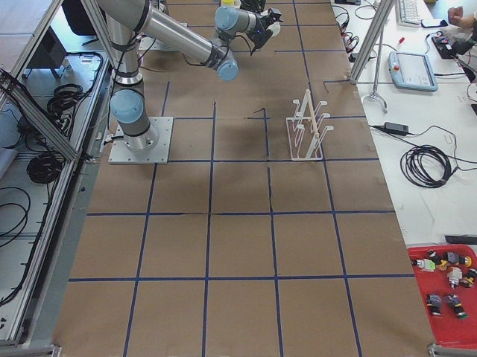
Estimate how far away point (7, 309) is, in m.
1.49
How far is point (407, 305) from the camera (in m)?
0.89
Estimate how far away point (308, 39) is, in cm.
158.3
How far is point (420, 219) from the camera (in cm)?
111.9
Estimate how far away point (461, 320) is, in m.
0.93
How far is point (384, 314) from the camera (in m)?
0.88
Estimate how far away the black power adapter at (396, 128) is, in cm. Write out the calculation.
True size ≈ 11.3 cm
Edges: (385, 127), (408, 130)
Apparent size = √((408 - 385)² + (130 - 127)²) = 23 px
Focal length ≈ 280 px
Depth = focal length · true size / apparent size = 280 · 11.3 / 23 = 137.6 cm
